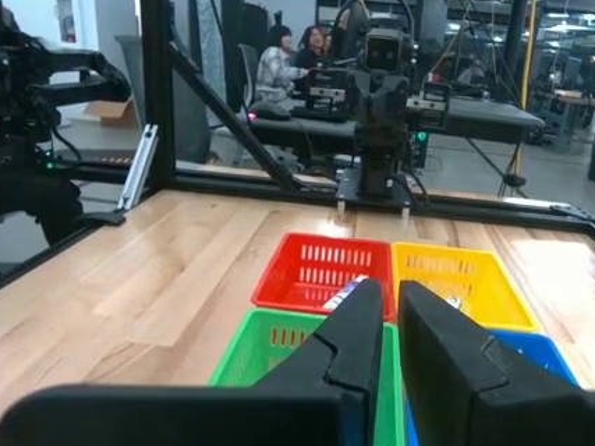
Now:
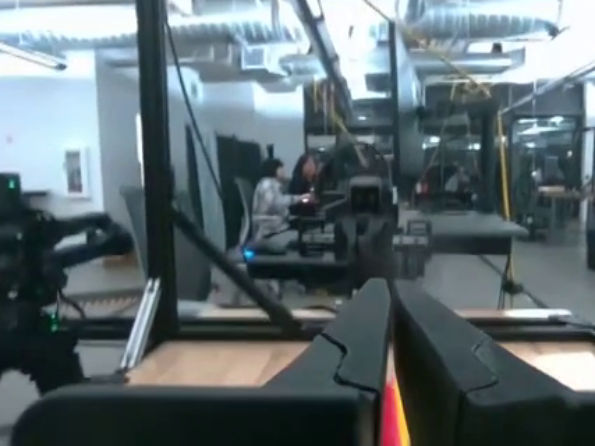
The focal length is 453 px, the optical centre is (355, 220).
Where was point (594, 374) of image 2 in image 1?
[586, 263]
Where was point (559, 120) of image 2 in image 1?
[592, 19]
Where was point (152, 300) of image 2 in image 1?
[149, 145]
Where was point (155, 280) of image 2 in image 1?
[153, 126]
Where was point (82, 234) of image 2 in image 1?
[75, 73]
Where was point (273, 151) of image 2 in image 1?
[281, 18]
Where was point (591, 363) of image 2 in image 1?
[584, 253]
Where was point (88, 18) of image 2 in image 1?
out of view
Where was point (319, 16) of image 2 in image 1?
out of view
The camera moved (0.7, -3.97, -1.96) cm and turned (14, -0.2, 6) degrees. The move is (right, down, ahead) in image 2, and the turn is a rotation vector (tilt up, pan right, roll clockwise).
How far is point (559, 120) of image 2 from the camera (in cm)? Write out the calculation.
In image 1: (592, 19)
Lens distortion: small
Without the rotation = (592, 19) rotated by (-14, 0.2, -6) degrees = (560, 119)
Parallax in x = 560 − 559 = 1 px, too small to triangulate
Estimated depth ≈ 476.4 cm
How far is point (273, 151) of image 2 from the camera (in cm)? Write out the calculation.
In image 1: (281, 18)
Lens distortion: small
Without the rotation = (281, 18) rotated by (-14, 0.2, -6) degrees = (274, 148)
Parallax in y = 148 − 151 = -3 px, too small to triangulate
Estimated depth ≈ 467.0 cm
